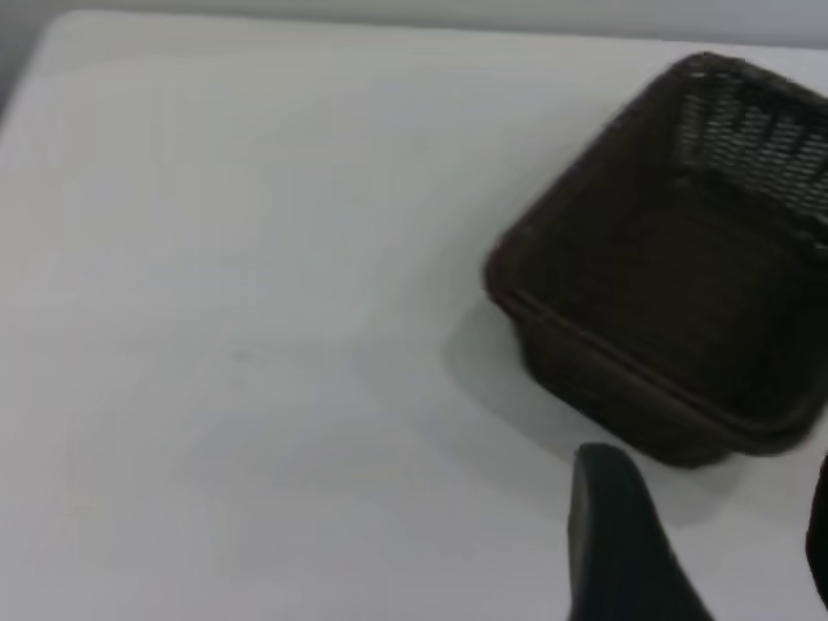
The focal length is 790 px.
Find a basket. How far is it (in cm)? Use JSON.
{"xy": [608, 364], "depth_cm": 41.8}
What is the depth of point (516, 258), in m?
0.45
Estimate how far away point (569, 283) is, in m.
0.54
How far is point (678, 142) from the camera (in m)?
0.57
